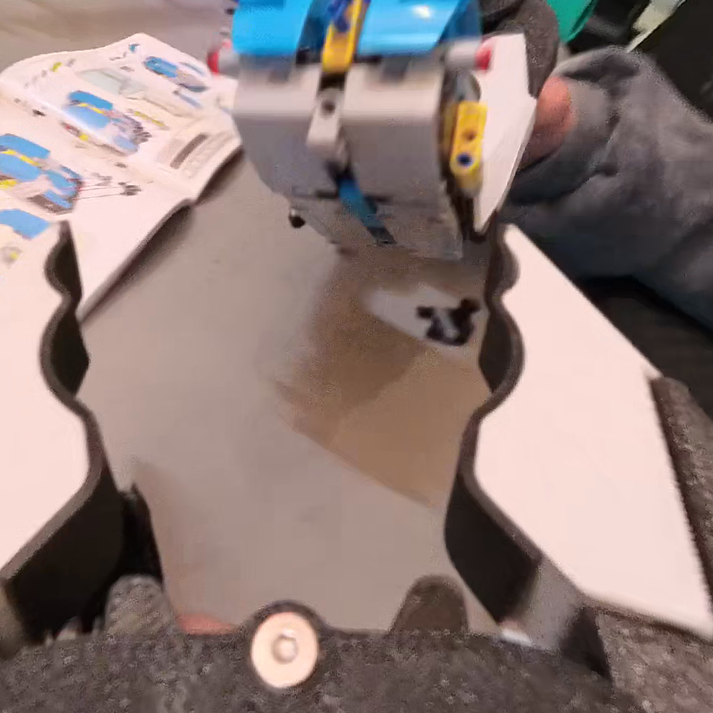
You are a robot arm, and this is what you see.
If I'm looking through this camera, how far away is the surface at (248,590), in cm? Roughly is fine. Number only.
19

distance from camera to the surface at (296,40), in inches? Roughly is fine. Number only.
6

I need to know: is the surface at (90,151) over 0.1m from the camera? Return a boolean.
true

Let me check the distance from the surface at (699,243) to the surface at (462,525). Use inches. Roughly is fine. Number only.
15

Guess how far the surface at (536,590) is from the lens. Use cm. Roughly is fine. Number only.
7

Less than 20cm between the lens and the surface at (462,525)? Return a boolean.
true

